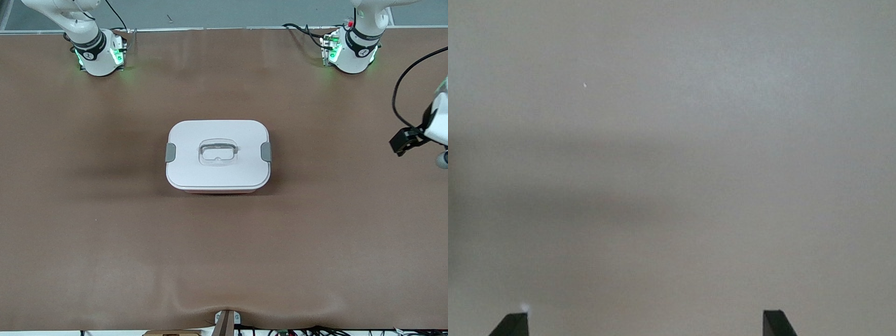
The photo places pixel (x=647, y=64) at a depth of 0.562 meters.
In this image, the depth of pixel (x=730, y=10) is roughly 0.548 meters.
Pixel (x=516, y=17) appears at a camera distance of 0.556 meters.
